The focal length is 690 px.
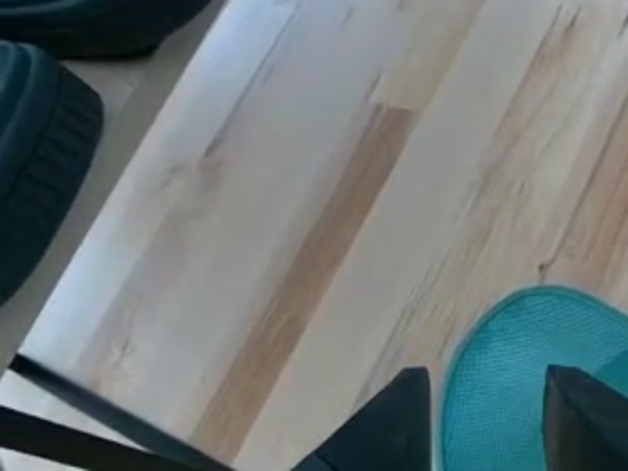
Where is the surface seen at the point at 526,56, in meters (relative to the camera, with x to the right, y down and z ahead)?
(0.107, -0.090, 0.339)

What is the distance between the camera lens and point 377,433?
0.077m

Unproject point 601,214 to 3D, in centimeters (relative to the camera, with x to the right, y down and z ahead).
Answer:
(12.2, -0.9, 27.8)

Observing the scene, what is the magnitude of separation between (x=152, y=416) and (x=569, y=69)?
0.874ft

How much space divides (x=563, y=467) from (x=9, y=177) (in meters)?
0.138

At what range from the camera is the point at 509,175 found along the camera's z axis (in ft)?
1.021

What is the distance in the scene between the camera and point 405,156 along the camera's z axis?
1.145 ft

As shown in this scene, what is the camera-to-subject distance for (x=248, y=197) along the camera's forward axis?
1.291ft

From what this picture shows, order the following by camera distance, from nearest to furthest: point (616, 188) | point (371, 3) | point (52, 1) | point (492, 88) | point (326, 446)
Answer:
point (326, 446) → point (52, 1) → point (616, 188) → point (492, 88) → point (371, 3)

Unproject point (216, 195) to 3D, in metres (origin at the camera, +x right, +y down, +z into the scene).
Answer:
(-0.053, -0.022, 0.408)

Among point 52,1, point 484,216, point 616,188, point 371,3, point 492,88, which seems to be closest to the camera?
point 52,1

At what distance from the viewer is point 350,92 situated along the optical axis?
39.1 centimetres

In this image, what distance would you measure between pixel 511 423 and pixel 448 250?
0.340 ft

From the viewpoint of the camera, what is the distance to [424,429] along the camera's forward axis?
0.081 meters

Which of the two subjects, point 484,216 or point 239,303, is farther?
point 239,303

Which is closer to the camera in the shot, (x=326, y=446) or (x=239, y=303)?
(x=326, y=446)

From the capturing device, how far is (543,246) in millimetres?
286

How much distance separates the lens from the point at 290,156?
1.283 feet

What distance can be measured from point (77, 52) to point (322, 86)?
0.664 feet

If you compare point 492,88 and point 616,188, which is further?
point 492,88

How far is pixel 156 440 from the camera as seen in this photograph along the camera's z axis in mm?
344

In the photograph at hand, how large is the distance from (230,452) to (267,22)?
27.5 centimetres

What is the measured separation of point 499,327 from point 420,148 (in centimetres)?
12.6
